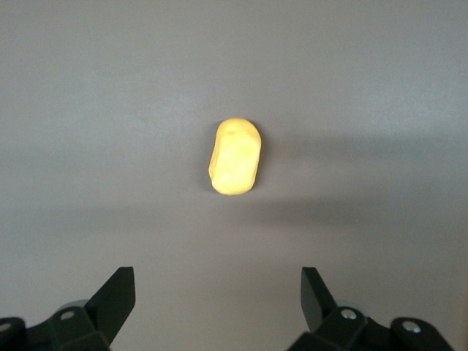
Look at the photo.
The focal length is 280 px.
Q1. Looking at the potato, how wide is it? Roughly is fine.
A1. 5 centimetres.

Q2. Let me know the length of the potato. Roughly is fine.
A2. 9 centimetres.

